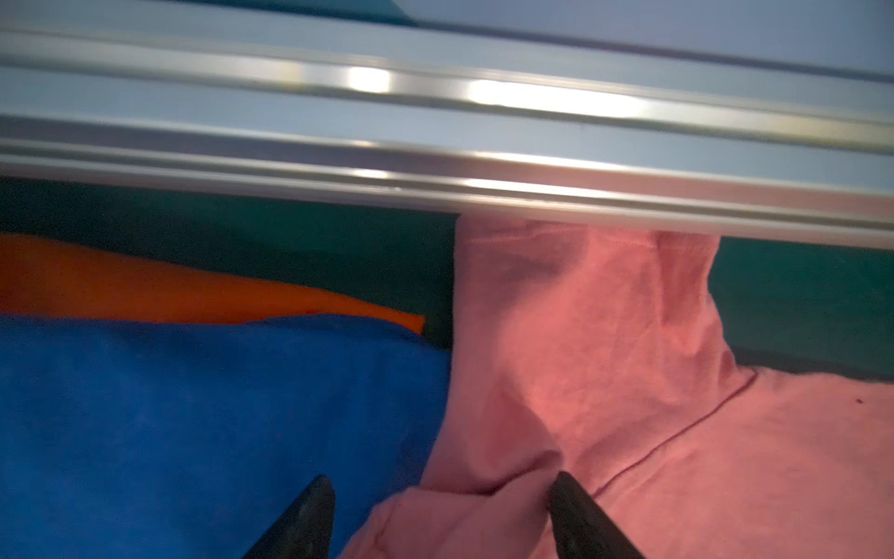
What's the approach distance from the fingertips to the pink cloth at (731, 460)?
Approximately 4.3 cm.

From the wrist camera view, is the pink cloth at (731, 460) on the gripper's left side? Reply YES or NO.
NO

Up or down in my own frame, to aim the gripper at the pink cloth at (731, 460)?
Down.

